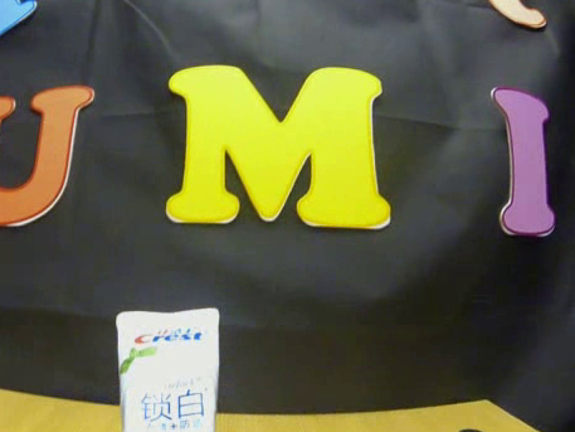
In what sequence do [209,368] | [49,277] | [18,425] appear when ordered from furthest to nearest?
[49,277] → [18,425] → [209,368]

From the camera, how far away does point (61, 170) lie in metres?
0.58

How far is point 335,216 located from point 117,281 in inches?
14.35

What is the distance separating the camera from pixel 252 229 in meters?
0.62

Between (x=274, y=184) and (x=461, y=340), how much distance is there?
0.46m

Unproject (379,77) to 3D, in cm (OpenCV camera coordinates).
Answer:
(18.2, -28.9, 69.3)

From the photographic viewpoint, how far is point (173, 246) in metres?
0.60

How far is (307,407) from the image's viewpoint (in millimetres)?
613

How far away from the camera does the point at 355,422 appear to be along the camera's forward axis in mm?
581

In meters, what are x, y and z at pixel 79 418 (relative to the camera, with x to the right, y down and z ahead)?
(-0.295, 0.340, 0.464)

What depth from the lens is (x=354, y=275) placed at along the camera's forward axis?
2.116 feet

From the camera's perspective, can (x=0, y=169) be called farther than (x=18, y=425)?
Yes

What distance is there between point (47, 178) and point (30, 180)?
31 millimetres

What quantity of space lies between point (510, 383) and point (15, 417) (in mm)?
941

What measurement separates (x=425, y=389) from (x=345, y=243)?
0.34m

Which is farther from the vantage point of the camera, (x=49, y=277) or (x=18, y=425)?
(x=49, y=277)

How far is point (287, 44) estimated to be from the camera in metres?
0.67

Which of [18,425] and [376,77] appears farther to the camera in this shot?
[376,77]

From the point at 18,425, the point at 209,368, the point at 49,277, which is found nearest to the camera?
the point at 209,368

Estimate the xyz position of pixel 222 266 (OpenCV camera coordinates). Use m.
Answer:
(-0.100, 0.087, 0.606)

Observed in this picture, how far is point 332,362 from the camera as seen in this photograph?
0.63 metres

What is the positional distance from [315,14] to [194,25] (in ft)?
0.74

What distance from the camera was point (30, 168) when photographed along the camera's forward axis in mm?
575
